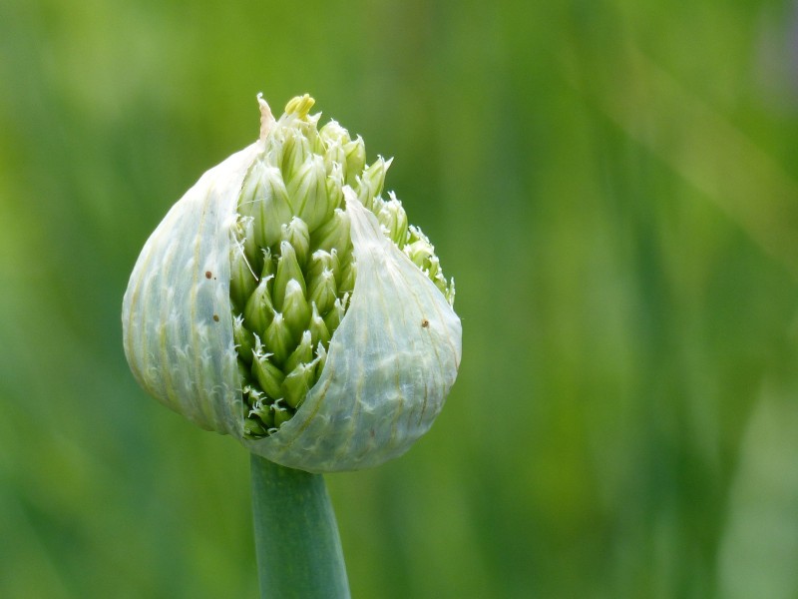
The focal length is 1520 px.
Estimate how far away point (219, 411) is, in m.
0.16
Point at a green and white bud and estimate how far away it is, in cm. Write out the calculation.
Position in the image: (296, 304)
Edges: (224, 161), (377, 463)
Apparent span = sqrt((377 - 224)^2 + (463 - 161)^2) = 339 px
True span ≈ 3.7 cm
Depth = focal length * true span / apparent span = 1520 * 3.7 / 339 = 16.6 cm
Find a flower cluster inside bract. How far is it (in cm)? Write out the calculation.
Position in the image: (302, 257)
Edges: (260, 436), (335, 122)
Apparent span = sqrt((335 - 260)^2 + (436 - 122)^2) = 323 px
True span ≈ 3.6 cm
Depth = focal length * true span / apparent span = 1520 * 3.6 / 323 = 16.9 cm
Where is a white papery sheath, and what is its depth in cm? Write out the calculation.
Position in the image: (362, 348)
Edges: (132, 274), (443, 399)
Apparent span = sqrt((443 - 132)^2 + (399 - 274)^2) = 335 px
True span ≈ 3.6 cm
Depth = focal length * true span / apparent span = 1520 * 3.6 / 335 = 16.3 cm
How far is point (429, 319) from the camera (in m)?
0.17
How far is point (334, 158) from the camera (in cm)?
17.3
